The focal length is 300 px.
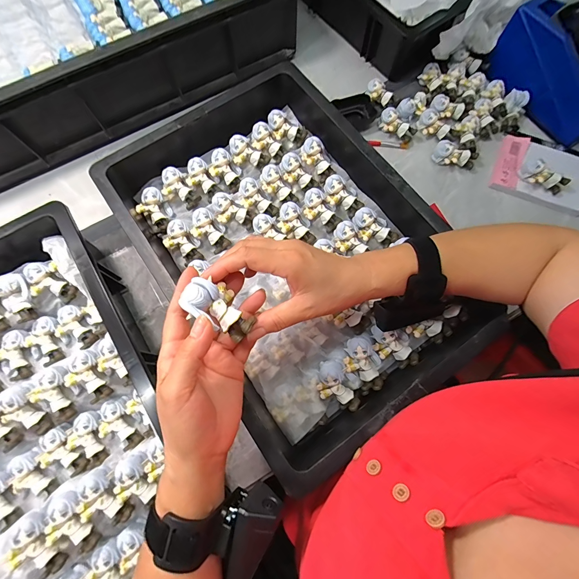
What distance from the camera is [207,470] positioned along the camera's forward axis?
0.217 metres

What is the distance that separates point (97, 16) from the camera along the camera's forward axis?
1.546ft

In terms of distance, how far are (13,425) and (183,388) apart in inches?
10.83

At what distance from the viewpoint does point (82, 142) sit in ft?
1.480

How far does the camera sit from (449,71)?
0.465 meters

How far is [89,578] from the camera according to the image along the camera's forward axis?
12.14 inches

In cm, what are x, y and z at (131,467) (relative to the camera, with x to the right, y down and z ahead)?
(-16.0, 18.1, 30.4)

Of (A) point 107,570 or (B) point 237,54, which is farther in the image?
(B) point 237,54

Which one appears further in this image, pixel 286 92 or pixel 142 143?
pixel 286 92

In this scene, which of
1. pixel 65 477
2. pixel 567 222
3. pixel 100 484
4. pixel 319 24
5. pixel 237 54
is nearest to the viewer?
pixel 100 484

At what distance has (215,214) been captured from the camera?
15.89 inches

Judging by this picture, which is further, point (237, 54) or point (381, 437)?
point (237, 54)

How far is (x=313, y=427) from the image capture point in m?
0.338

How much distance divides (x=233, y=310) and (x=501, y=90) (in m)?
0.502

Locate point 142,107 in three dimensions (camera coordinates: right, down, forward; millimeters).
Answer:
(-230, -284, 469)

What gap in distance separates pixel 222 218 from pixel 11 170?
328mm

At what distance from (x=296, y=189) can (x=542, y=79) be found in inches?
14.03

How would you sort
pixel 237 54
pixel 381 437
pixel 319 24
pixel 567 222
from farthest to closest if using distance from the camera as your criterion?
1. pixel 319 24
2. pixel 237 54
3. pixel 567 222
4. pixel 381 437

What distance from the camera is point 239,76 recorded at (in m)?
0.497

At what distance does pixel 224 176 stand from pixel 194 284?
9.61 inches

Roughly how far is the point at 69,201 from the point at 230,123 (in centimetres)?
27.3

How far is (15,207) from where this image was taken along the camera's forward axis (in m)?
0.453

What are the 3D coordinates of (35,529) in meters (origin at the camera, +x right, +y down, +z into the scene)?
(-0.247, 0.232, 0.291)
